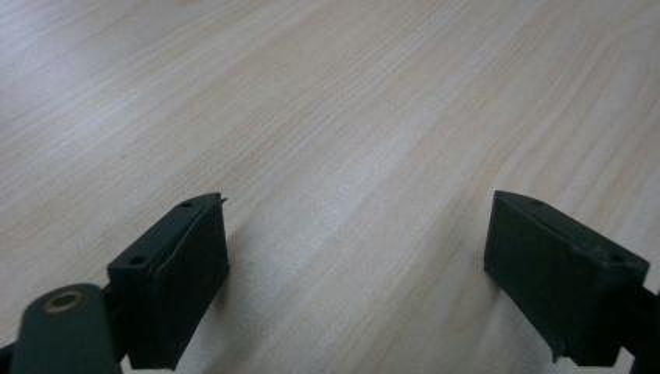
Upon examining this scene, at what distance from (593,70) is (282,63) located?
136 millimetres

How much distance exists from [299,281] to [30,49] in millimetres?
160

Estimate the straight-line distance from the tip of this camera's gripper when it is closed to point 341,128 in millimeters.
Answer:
34

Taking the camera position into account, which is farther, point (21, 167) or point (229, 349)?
point (21, 167)

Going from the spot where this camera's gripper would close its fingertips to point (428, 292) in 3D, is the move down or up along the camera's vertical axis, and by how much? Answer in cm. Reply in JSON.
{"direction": "down", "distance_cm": 2.4}

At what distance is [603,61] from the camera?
150 mm

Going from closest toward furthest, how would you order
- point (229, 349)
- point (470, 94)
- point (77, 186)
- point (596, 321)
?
point (596, 321) → point (229, 349) → point (77, 186) → point (470, 94)

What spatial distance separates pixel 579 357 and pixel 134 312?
0.08 metres

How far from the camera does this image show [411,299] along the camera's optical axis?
3.91 inches

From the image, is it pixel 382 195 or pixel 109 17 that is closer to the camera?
pixel 382 195

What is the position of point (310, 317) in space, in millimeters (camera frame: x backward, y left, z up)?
(-97, 6, -37)

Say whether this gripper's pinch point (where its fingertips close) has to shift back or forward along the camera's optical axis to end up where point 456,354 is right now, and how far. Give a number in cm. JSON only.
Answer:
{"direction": "back", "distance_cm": 2.3}

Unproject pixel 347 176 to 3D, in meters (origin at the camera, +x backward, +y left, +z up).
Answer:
(-0.119, -0.006, 0.004)

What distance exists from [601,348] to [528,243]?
22 mm

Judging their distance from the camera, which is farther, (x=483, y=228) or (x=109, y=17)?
(x=109, y=17)

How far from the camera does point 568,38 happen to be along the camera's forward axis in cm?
15.7

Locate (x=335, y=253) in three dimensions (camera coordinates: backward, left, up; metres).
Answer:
(-0.106, -0.002, -0.021)

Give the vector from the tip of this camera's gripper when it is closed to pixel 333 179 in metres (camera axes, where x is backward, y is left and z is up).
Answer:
(-0.005, 0.008, 0.010)

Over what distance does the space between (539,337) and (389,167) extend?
0.07 metres

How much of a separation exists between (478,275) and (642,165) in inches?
3.14

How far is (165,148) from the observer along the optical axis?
0.12 m

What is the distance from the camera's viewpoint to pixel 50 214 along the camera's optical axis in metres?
0.11

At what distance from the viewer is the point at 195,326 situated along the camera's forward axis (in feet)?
0.24

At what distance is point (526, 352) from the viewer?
0.303 feet

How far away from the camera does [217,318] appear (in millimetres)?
96

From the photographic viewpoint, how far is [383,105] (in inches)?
5.34

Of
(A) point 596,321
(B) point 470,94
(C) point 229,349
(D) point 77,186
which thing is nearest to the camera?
(A) point 596,321
